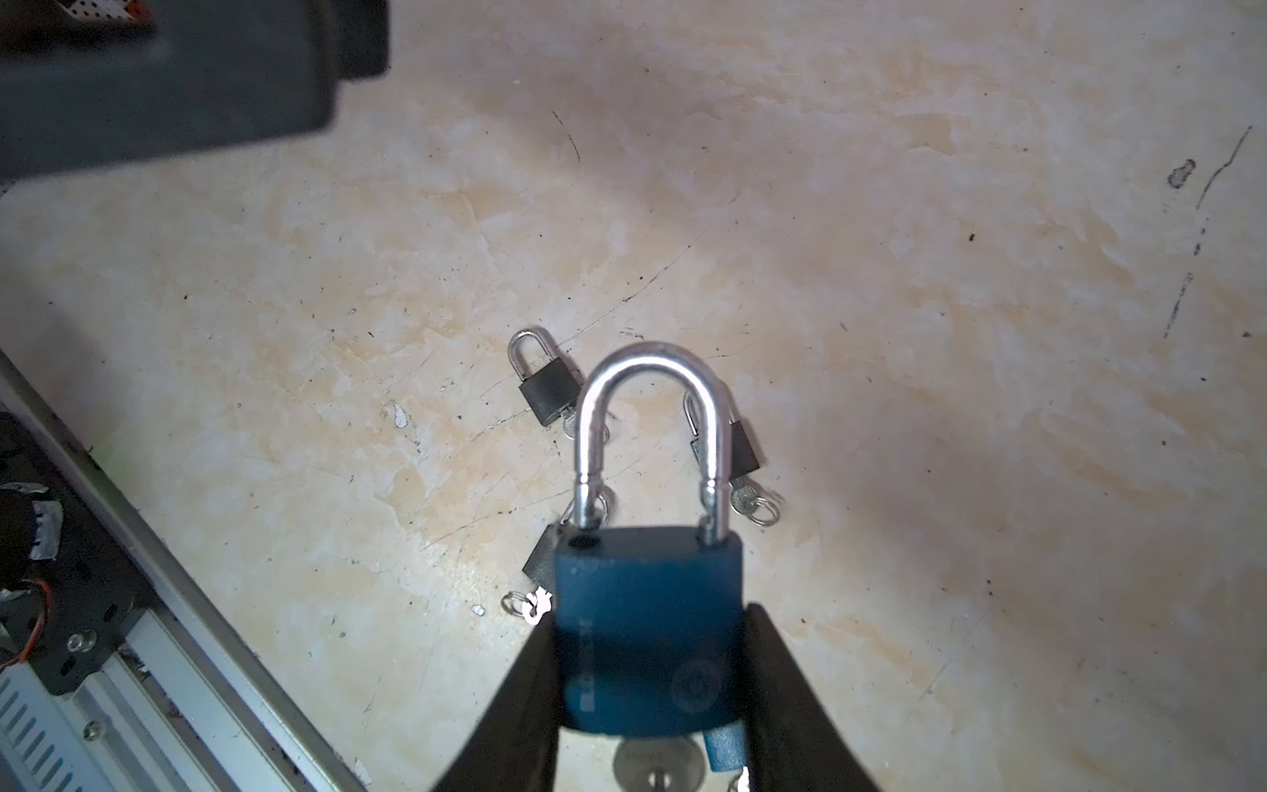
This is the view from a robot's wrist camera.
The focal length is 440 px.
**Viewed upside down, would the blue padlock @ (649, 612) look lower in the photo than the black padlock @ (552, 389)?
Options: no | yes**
no

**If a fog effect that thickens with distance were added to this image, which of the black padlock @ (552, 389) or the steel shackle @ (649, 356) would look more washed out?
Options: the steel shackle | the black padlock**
the black padlock

